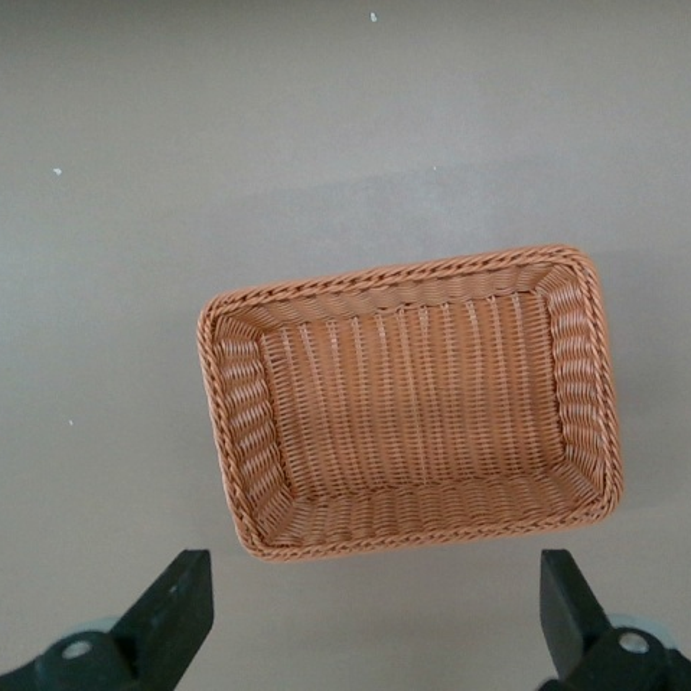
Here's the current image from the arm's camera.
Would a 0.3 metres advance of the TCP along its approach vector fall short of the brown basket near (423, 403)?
yes
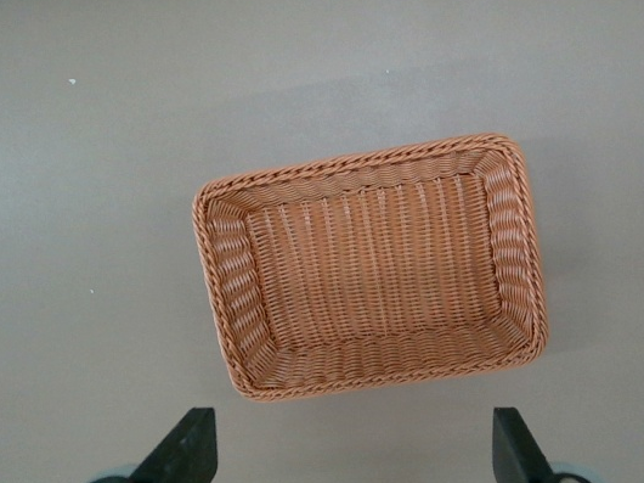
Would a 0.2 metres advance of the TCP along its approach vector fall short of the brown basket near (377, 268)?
yes
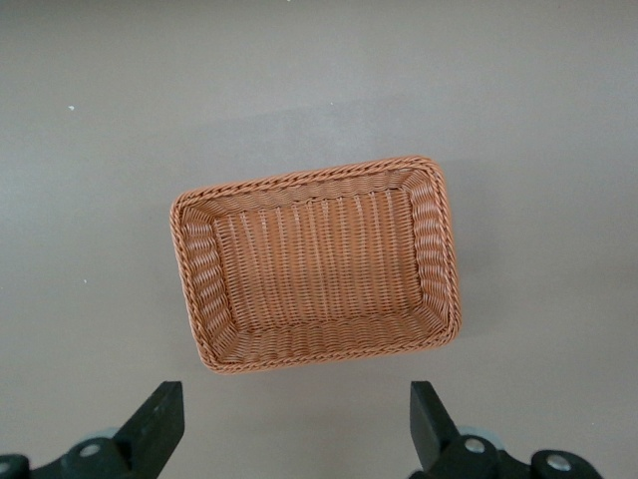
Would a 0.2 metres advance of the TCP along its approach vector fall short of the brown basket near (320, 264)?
yes
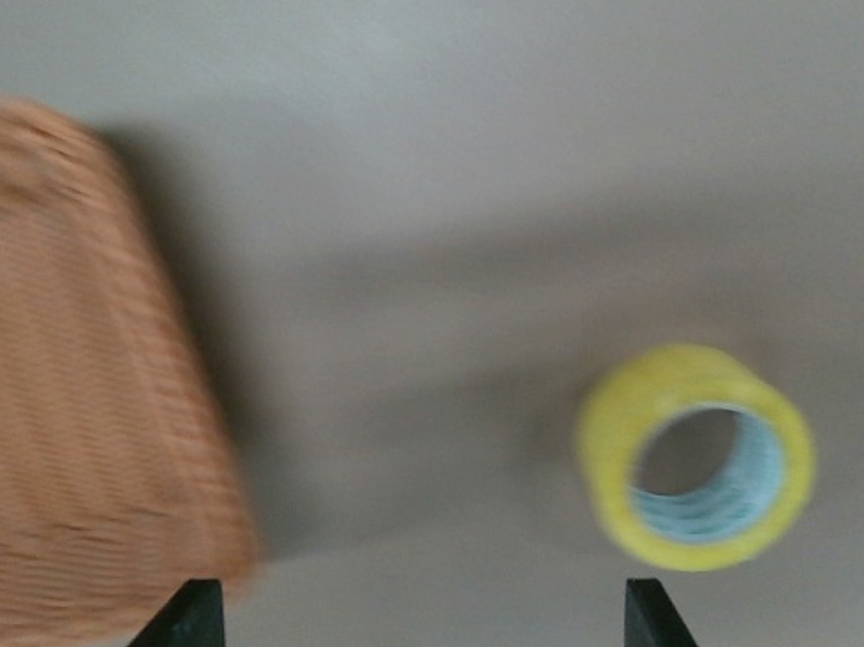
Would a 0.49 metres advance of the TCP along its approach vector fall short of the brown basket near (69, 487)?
no
